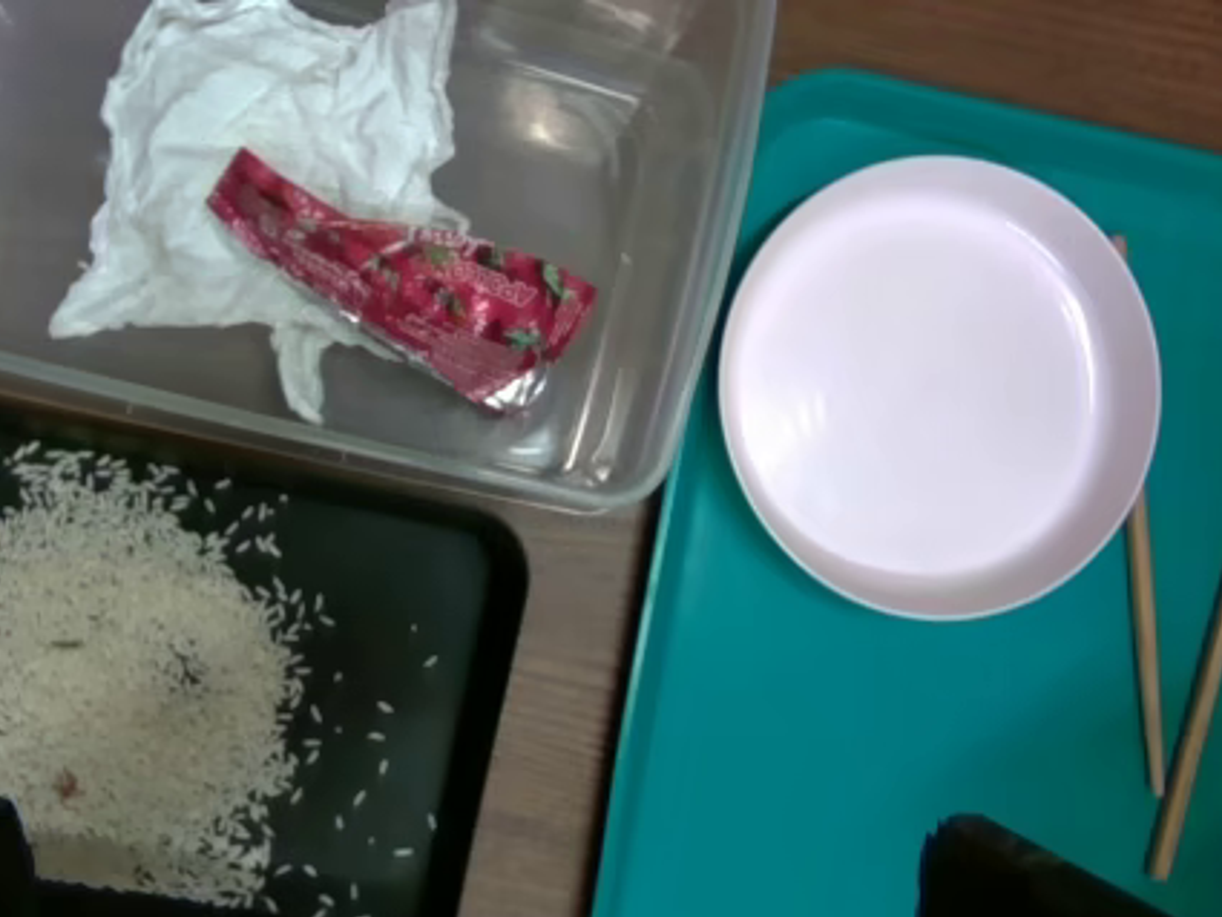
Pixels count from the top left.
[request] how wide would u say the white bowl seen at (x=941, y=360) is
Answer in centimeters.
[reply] 18.6
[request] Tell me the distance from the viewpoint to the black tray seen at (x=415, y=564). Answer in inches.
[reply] 14.8
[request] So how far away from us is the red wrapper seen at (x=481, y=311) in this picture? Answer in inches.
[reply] 13.3
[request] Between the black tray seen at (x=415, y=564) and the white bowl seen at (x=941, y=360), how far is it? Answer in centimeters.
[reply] 23.6
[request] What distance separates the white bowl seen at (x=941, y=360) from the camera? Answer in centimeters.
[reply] 39.1
